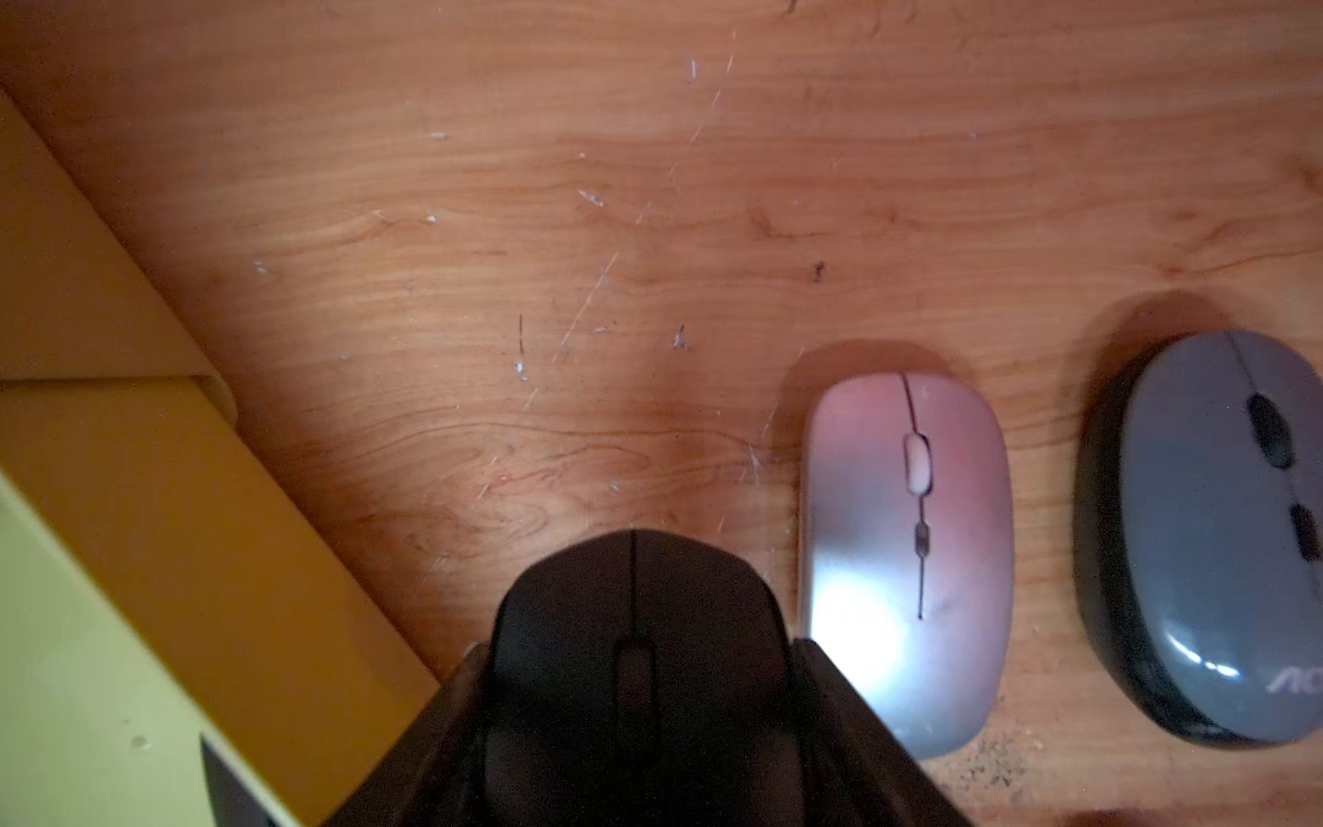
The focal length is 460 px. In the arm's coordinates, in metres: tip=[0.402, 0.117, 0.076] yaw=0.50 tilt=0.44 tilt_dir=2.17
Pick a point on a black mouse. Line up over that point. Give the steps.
Black mouse: at (641, 708)
Where the gripper would land: (652, 669)
Gap right in the image ≈ 0.000 m
Gap up in the image ≈ 0.012 m, after correcting for the viewing angle (in raw pixels, the point is below the landing spot)
Image right, in the arm's axes = (cos(yaw), sin(yaw)) = (cos(0.50), sin(0.50)) = (0.878, 0.479)
Image up, in the arm's axes = (-sin(yaw), cos(yaw)) = (-0.479, 0.878)
Move = gap right × image right + gap up × image up = 0.000 × (0.878, 0.479) + 0.012 × (-0.479, 0.878) = (-0.006, 0.011) m
New position = tip + move = (0.402, 0.117) + (-0.006, 0.011) = (0.396, 0.128) m
Distance to move = √((-0.006)² + 0.011²) = 0.013 m
Already lined up (within 0.02 m)? 0.013 < 0.02, so yes
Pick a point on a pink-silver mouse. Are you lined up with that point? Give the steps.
Pink-silver mouse: at (907, 532)
Where the gripper would land: (652, 669)
Gap right in the image ≈ 0.067 m
Gap up in the image ≈ 0.019 m
Image right, in the arm's axes = (cos(yaw), sin(yaw)) = (cos(0.50), sin(0.50)) = (0.878, 0.479)
Image up, in the arm's axes = (-sin(yaw), cos(yaw)) = (-0.479, 0.878)
Move = gap right × image right + gap up × image up = 0.067 × (0.878, 0.479) + 0.019 × (-0.479, 0.878) = (0.050, 0.049) m
New position = tip + move = (0.402, 0.117) + (0.050, 0.049) = (0.452, 0.166) m
Distance to move = √(0.050² + 0.049²) = 0.070 m
Lined up (within 0.02 m)? 0.070 ≥ 0.02, so no
